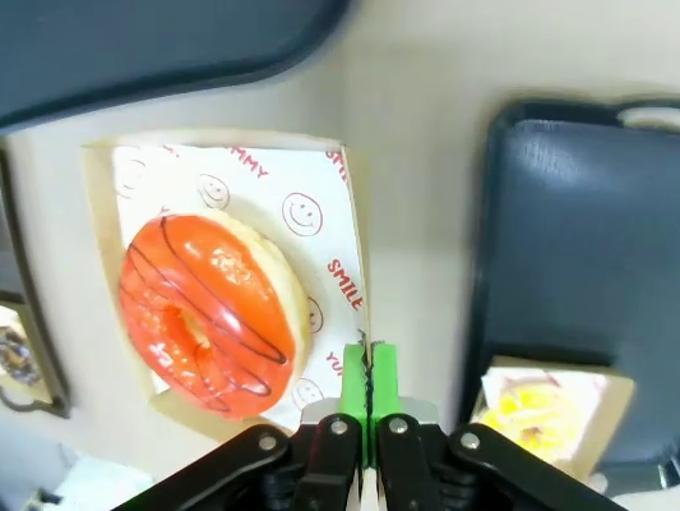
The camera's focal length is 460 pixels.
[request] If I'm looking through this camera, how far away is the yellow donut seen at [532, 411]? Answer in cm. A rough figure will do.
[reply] 35 cm.
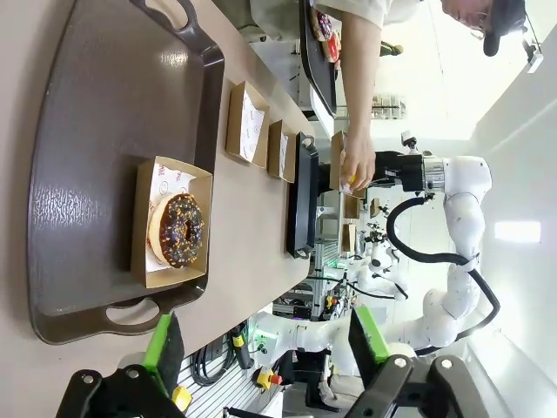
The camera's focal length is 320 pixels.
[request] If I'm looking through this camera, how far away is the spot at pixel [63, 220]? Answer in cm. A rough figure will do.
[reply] 25 cm.
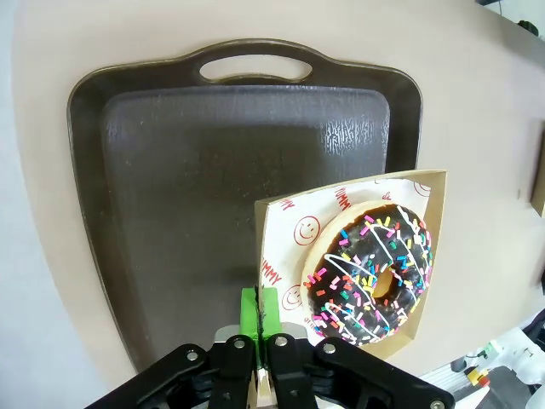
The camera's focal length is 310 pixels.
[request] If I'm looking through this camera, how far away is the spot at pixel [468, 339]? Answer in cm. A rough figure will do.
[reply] 48 cm.
